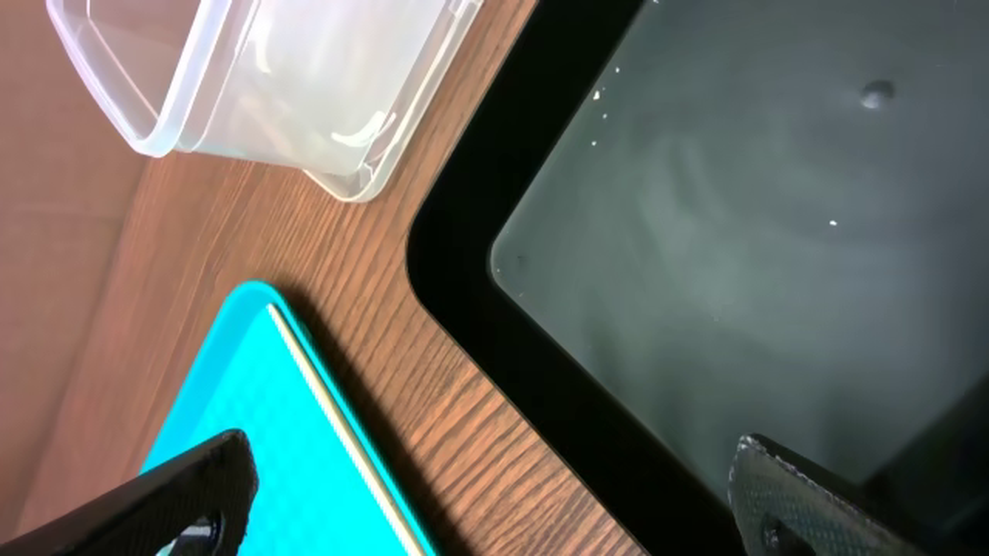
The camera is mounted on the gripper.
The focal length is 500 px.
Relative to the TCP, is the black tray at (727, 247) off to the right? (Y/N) Y
